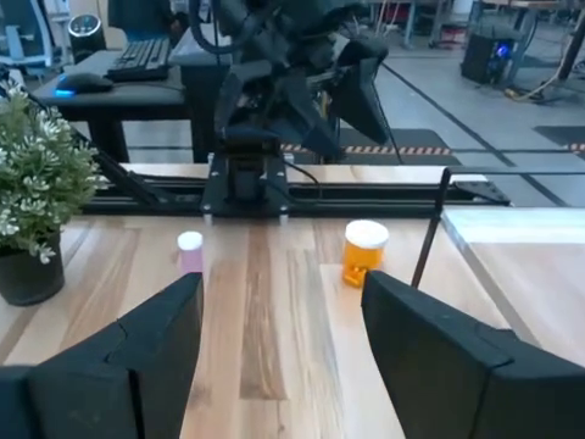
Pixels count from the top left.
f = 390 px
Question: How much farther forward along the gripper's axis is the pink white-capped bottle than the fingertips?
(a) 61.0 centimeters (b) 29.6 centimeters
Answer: (b)

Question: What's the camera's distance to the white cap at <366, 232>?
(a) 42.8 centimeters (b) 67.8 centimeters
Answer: (a)

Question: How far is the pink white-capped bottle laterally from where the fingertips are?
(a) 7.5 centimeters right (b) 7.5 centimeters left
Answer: (b)

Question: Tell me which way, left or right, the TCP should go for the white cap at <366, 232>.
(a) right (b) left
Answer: (a)

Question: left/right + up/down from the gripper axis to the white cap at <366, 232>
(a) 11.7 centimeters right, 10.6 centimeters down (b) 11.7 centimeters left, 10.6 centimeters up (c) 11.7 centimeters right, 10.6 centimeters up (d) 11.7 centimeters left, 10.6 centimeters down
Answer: (a)

